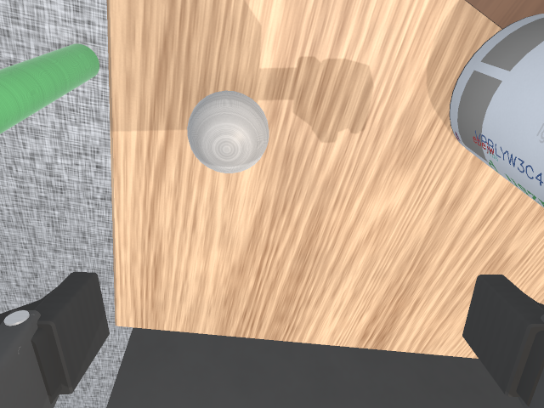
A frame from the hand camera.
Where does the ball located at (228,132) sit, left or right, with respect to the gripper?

left

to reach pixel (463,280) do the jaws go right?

yes

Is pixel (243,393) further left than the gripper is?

yes

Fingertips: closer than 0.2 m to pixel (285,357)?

no

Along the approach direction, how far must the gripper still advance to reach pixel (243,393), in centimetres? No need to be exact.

20

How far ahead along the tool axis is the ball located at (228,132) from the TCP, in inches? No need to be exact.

3

